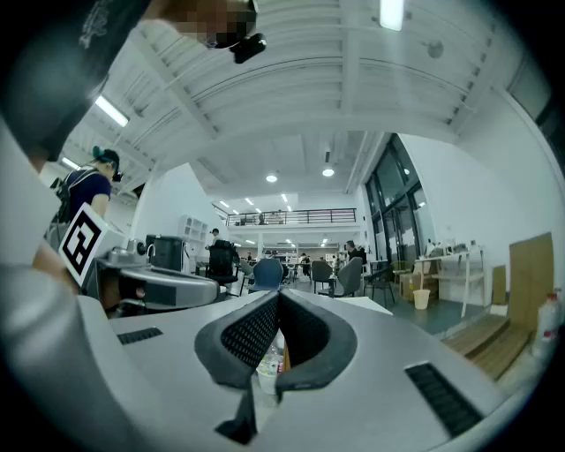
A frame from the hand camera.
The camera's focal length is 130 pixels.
1. Estimate how far from the lens point (x=249, y=222) is.
about 7.48m
2. Point (x=174, y=166) is how far from point (x=338, y=152)?
about 5.74m
3. Is the distance from the camera to point (x=338, y=152) smaller than the distance from the camera to point (x=174, y=166)? Reply YES or NO.
NO
